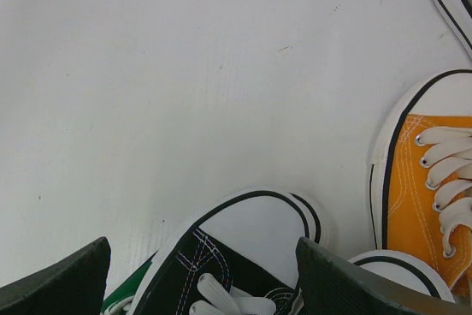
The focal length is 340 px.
(1) If a crop mistakenly cut the orange shoe at pixel (426,157) out of the photo, which half was removed, left or right?
Solution: Right.
(2) If this photo were rotated 180 degrees, would the orange shoe at pixel (426,157) end up right of centre?
Solution: No.
(3) Scanning this photo from bottom to top, which do you reach first, the orange shoe at pixel (426,157) or the green shoe at pixel (118,302)?
Solution: The green shoe.
